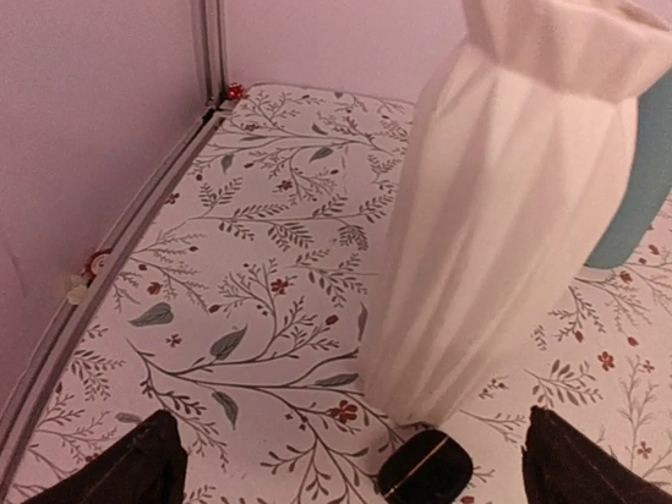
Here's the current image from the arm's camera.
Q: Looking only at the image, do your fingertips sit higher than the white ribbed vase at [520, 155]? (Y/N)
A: N.
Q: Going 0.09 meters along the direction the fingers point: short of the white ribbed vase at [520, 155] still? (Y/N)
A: N.
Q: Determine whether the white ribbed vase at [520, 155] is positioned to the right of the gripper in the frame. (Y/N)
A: Y.
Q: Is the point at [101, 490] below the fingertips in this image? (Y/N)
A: Y.
